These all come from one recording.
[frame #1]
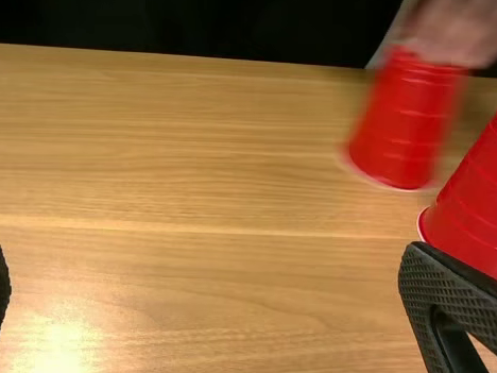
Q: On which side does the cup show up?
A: right
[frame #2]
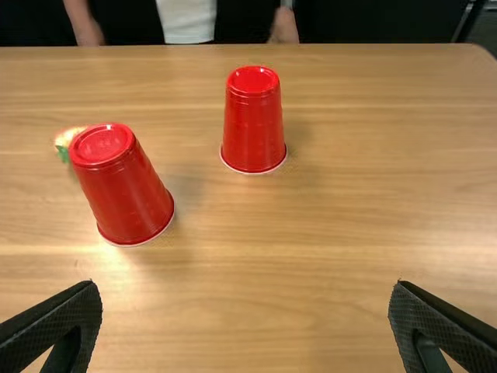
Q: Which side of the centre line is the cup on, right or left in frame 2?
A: left
